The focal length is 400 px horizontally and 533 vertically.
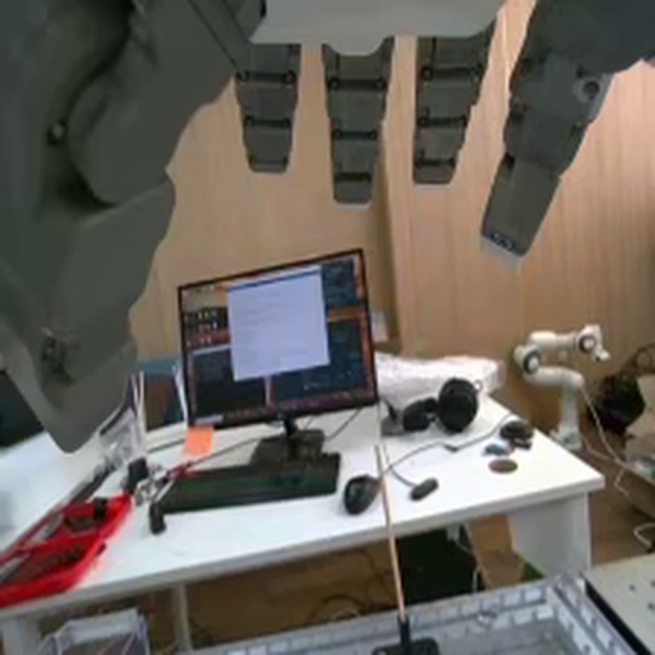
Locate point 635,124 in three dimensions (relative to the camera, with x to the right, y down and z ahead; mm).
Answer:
(2075, -1038, 2708)

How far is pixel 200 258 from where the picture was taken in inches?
107.30

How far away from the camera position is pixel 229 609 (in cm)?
178.3

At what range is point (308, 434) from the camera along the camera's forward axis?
117.3 centimetres

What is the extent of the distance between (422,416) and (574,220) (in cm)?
228.7

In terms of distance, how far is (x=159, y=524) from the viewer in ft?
2.82

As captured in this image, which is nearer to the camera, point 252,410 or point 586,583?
point 586,583

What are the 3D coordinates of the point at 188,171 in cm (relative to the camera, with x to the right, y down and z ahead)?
(-96.6, -79.1, 269.9)

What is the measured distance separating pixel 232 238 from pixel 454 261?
1493 millimetres

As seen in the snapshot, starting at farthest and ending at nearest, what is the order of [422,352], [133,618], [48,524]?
[422,352] → [48,524] → [133,618]

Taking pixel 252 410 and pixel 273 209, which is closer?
pixel 252 410

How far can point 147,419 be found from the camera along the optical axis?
7.588 ft

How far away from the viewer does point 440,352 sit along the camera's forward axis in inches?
103.67

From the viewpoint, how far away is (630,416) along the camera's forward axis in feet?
8.53

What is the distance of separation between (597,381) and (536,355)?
69.4cm

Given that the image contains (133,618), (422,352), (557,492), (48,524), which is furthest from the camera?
(422,352)

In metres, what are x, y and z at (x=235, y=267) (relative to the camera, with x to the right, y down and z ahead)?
(-0.657, -0.302, 2.741)

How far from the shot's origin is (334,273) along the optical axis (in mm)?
1098

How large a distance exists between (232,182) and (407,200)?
1179 mm

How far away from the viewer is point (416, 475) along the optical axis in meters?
0.89

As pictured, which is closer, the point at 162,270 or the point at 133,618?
the point at 133,618

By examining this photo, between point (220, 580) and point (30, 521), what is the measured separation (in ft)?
3.63

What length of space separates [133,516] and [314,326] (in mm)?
565
